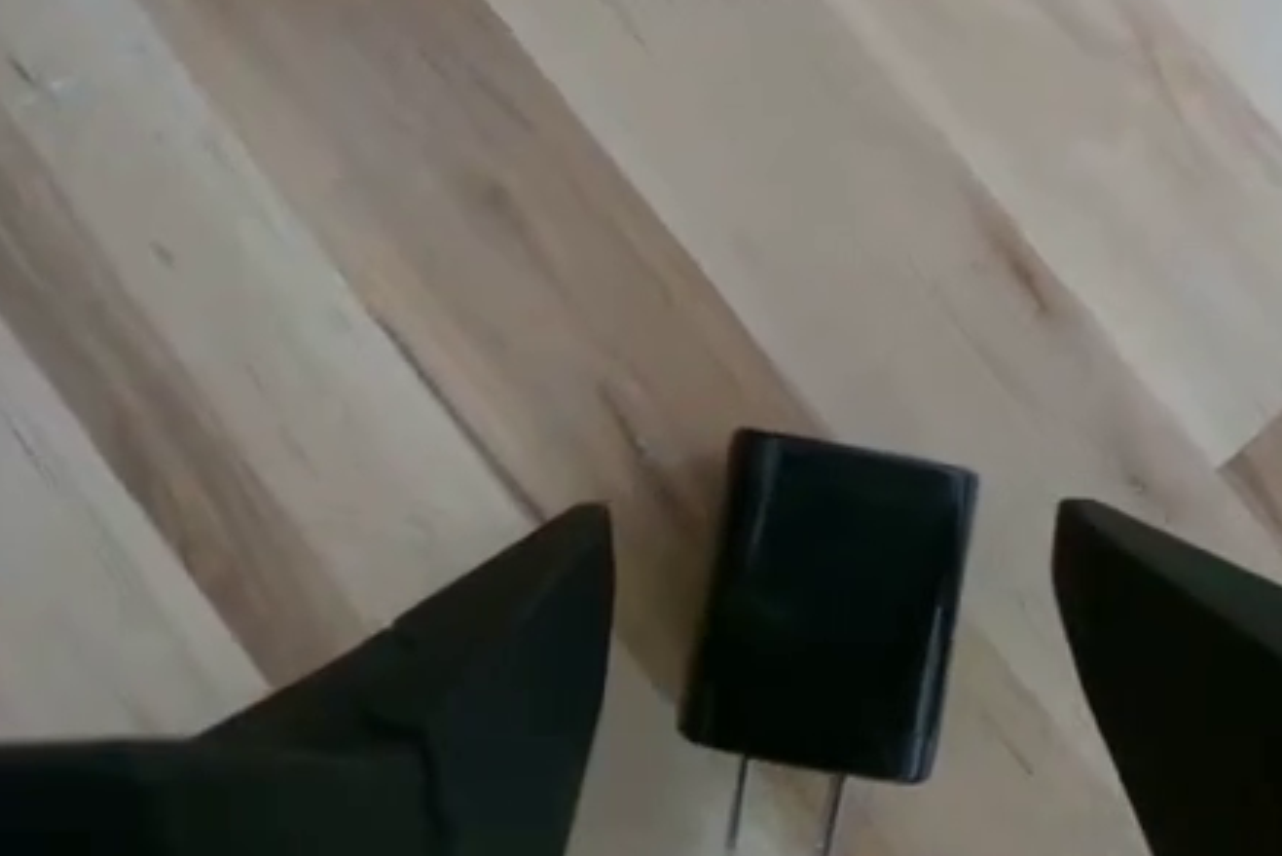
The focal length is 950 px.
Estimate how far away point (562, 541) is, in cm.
9.3
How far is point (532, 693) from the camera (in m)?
0.08
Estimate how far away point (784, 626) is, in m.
0.11
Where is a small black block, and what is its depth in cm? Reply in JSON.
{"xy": [833, 609], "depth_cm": 11.4}
